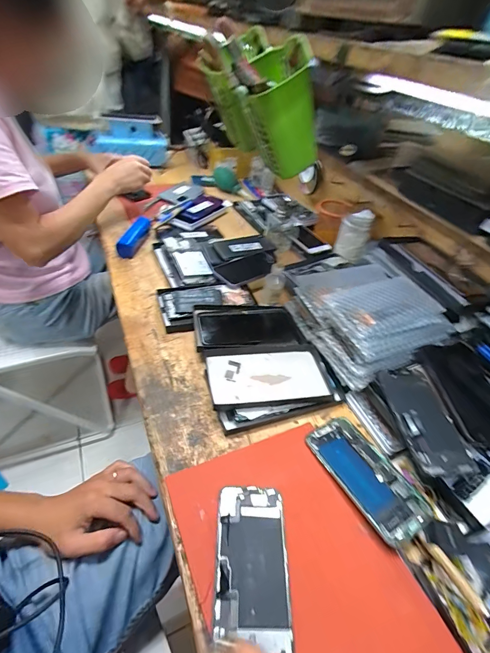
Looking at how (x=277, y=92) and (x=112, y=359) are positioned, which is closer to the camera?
(x=277, y=92)

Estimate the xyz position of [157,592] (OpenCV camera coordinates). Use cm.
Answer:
(-12.0, 36.4, 44.8)

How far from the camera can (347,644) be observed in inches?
11.34

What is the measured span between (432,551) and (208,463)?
25.3cm

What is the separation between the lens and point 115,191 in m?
0.714

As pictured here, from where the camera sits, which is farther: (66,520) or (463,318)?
(463,318)

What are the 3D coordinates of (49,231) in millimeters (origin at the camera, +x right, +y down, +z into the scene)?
(-354, -172, 596)

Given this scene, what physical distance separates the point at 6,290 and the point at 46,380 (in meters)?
0.616

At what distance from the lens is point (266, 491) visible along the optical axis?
375mm

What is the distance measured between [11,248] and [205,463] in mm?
537

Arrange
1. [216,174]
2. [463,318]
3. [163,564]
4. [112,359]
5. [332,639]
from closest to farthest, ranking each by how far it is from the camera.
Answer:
[332,639], [163,564], [463,318], [216,174], [112,359]

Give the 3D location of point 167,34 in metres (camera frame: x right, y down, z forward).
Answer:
(-0.209, -0.791, 0.890)

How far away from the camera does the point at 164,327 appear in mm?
548

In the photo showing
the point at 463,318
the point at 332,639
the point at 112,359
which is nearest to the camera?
the point at 332,639

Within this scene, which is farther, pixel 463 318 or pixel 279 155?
pixel 463 318

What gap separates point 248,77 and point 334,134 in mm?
440

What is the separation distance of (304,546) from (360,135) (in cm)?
75.6

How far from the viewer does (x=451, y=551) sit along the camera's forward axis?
34.1 cm

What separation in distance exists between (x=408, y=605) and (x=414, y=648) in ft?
0.098

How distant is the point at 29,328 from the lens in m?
0.778

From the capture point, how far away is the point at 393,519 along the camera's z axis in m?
0.359

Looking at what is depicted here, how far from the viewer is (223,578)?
308mm

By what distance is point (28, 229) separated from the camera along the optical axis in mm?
578
